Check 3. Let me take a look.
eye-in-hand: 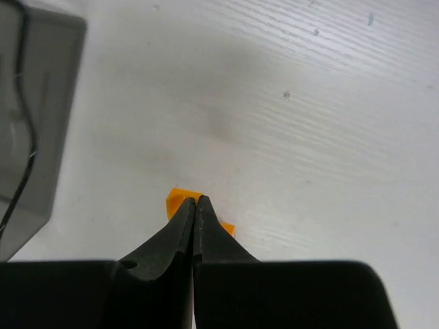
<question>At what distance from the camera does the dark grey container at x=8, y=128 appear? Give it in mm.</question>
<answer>221 millimetres</answer>
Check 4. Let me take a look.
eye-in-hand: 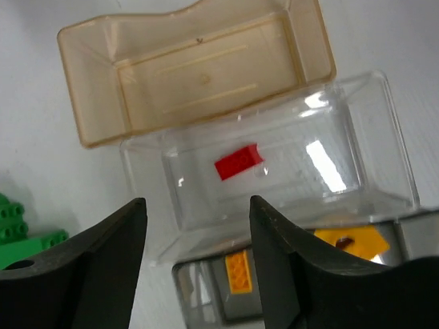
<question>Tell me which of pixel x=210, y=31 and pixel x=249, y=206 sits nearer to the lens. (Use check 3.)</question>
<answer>pixel x=210, y=31</answer>
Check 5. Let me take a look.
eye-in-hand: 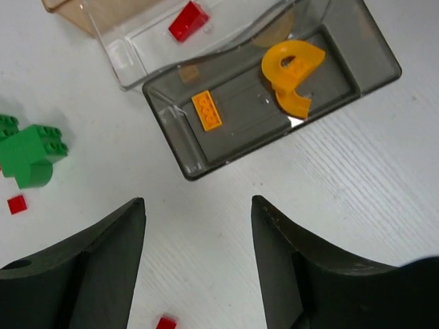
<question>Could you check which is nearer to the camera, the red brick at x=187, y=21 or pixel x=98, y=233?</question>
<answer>pixel x=98, y=233</answer>
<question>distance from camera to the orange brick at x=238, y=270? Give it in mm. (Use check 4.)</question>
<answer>242 millimetres</answer>
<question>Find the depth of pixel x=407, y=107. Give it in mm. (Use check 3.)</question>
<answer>196 millimetres</answer>
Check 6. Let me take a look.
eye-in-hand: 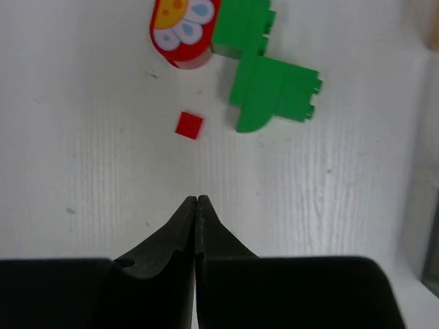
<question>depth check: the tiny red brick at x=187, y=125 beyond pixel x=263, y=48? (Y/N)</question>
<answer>Y</answer>
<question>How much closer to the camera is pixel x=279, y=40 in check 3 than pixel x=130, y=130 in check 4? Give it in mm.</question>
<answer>74 millimetres</answer>
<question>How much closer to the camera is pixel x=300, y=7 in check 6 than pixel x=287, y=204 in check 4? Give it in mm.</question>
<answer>35 millimetres</answer>
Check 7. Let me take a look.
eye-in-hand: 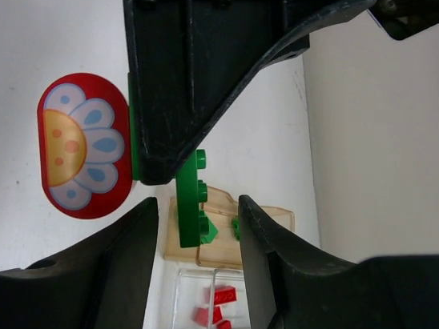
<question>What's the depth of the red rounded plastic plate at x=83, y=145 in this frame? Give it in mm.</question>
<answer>132 millimetres</answer>
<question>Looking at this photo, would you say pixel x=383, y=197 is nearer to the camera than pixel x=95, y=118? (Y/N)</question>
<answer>N</answer>
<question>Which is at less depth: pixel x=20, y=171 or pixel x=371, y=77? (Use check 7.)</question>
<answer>pixel x=20, y=171</answer>
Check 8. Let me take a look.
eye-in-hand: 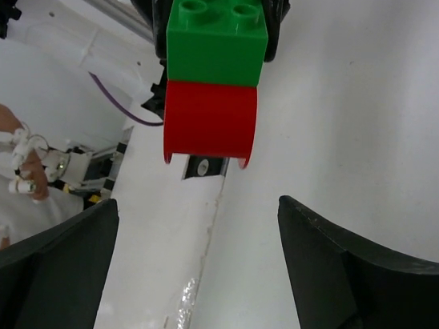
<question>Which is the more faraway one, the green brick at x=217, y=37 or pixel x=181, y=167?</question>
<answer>pixel x=181, y=167</answer>
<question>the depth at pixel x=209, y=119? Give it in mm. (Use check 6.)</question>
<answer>224 millimetres</answer>
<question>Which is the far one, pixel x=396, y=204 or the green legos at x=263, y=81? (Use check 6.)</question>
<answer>pixel x=396, y=204</answer>
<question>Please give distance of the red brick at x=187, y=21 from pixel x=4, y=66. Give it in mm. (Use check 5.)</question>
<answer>199 millimetres</answer>
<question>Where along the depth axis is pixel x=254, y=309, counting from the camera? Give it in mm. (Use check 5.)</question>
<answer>283 millimetres</answer>
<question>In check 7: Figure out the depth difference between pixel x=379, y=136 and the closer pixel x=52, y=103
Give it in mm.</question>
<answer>414 millimetres</answer>
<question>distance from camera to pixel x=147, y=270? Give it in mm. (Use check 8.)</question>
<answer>579 millimetres</answer>
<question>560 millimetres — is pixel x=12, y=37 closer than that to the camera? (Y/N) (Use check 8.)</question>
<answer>Y</answer>
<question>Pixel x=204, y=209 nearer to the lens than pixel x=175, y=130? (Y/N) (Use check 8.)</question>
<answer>N</answer>
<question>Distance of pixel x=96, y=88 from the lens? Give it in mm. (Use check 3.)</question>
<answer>206 millimetres</answer>
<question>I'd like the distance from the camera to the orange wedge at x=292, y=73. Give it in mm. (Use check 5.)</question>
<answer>258 millimetres</answer>
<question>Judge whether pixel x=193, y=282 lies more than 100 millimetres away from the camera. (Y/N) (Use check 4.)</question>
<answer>Y</answer>
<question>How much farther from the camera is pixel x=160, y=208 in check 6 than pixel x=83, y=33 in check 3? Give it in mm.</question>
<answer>41 millimetres</answer>
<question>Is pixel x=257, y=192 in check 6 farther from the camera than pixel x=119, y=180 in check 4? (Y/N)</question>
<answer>N</answer>
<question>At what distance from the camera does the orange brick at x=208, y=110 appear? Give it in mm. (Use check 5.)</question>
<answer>277 millimetres</answer>
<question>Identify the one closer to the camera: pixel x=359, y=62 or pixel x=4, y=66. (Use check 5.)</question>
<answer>pixel x=359, y=62</answer>
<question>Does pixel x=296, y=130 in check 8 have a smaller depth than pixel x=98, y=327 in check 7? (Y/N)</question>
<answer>N</answer>
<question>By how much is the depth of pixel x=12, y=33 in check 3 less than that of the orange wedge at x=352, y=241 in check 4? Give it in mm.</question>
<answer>31 millimetres</answer>
